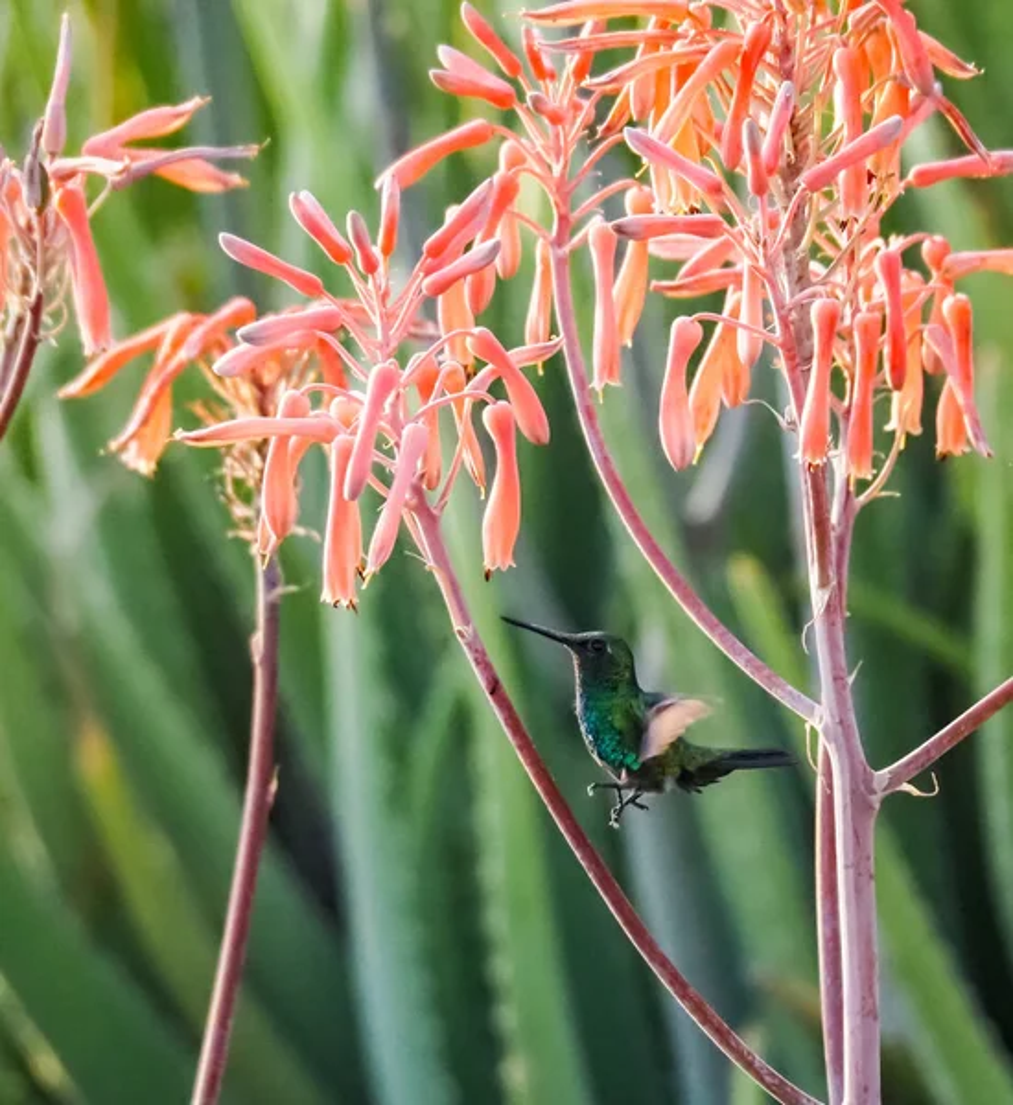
**Question:** Which is nearer to the camera, would you say: the hummingbird at <643, 724> or the pink flower stem at <632, 512>?
(A) the pink flower stem (B) the hummingbird
**Answer:** A

**Question:** Depth estimate for the orange tubular flower at <501, 492>, please.
(A) 607 mm (B) 990 mm
**Answer:** A

**Question:** Find the depth of the aloe flower cluster at <387, 383>.
(A) 118 mm (B) 568 mm (C) 259 mm
**Answer:** B

**Question:** How far is pixel <921, 91> from where the picture was taken?
(A) 292 mm (B) 591 mm (C) 71 mm (D) 144 mm
**Answer:** B

**Question:** Let me know the depth of the orange flower bud at <605, 306>.
(A) 635 mm (B) 1141 mm
**Answer:** A

**Question:** Find the depth of pixel <610, 328>.
(A) 384 mm (B) 233 mm (C) 635 mm (D) 141 mm
**Answer:** C

**Question:** How far would I have to move to get from the pink flower stem at <632, 512> to the aloe flower cluster at <387, 383> in a straight line?
(A) 68 mm (B) 33 mm (C) 8 mm (D) 17 mm
**Answer:** A

